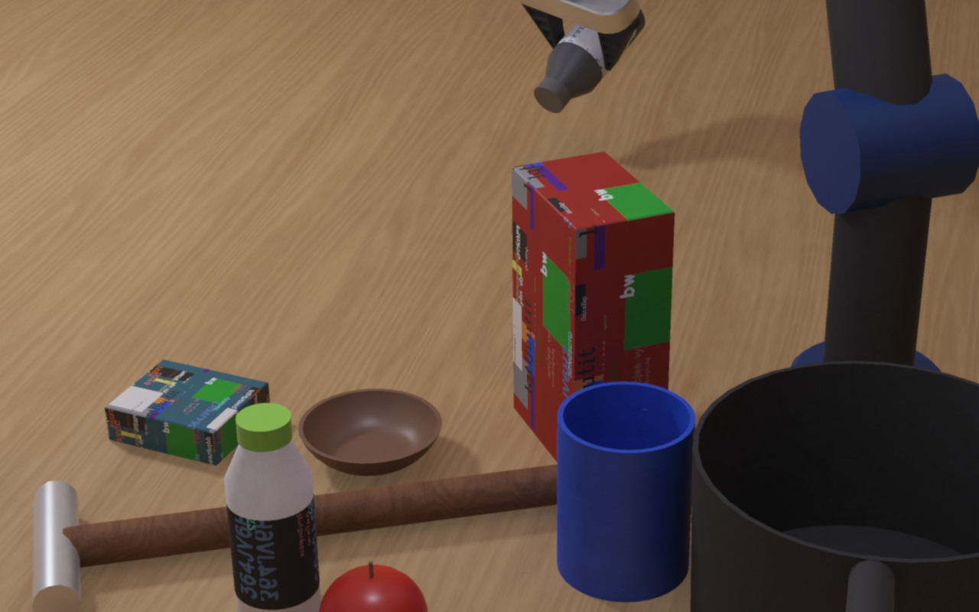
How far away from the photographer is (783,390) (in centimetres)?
106.0

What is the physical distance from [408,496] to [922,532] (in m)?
0.31

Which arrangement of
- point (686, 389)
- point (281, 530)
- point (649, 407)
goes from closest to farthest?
point (281, 530) → point (649, 407) → point (686, 389)

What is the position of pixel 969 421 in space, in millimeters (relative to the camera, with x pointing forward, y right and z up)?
(1048, 275, -66)

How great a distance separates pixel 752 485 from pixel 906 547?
0.332ft

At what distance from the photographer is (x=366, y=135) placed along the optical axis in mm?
1683

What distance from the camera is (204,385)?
4.027 ft

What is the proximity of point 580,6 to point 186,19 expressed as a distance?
2.034 ft

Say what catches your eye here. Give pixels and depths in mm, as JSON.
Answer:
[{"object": "box", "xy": [183, 411], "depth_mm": 1197}]

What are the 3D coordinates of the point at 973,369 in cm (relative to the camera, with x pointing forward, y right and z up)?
(128.4, 34.0, -4.5)

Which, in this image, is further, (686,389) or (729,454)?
(686,389)

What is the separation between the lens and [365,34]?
1.94 metres

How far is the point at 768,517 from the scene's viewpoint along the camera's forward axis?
3.594ft

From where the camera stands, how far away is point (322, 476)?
117.3 cm

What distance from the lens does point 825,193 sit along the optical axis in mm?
1141

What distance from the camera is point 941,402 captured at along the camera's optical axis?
105.5 centimetres

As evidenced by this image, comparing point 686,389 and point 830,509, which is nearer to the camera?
point 830,509

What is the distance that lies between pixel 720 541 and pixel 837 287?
281 millimetres
